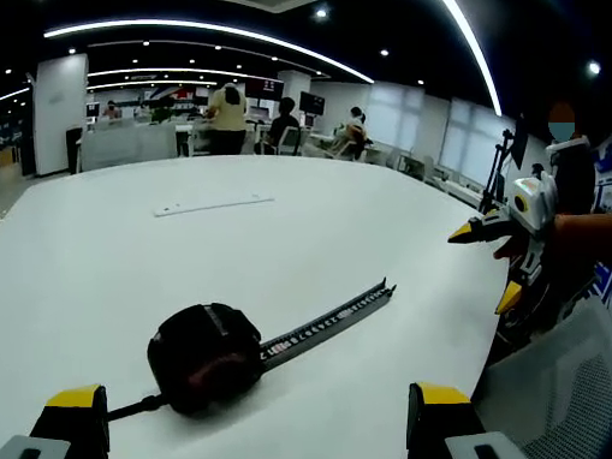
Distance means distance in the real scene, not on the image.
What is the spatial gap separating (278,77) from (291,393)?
26.543ft

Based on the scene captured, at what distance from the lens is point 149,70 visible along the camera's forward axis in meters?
4.82

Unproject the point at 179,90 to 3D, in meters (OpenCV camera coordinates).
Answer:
(-3.212, -3.935, 5.595)

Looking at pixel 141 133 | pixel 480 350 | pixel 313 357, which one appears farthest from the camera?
pixel 141 133

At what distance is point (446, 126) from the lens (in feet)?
16.29

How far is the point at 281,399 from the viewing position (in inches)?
7.21

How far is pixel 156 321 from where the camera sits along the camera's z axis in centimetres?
22.5

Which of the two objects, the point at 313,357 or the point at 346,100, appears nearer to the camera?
the point at 313,357

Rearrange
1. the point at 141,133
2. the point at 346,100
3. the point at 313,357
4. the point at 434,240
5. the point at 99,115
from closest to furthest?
the point at 313,357
the point at 434,240
the point at 141,133
the point at 99,115
the point at 346,100

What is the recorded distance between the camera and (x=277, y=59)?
5473 mm

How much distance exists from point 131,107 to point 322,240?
675.7cm

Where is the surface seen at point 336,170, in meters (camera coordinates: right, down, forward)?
(0.149, -0.289, 1.209)

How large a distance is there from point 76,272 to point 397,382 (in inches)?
17.29

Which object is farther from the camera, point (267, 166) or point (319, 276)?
point (267, 166)

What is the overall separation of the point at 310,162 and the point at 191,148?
2519 mm

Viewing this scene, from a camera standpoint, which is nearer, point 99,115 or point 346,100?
point 99,115

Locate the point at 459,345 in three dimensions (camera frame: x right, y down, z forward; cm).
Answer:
(22.5, 15.1, 28.5)

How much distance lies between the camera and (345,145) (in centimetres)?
377.0

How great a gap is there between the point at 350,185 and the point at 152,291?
831mm

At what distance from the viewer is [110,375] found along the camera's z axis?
149mm

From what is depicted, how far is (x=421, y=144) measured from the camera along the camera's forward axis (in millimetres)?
5457

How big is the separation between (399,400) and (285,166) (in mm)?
980

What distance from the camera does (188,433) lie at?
132 mm
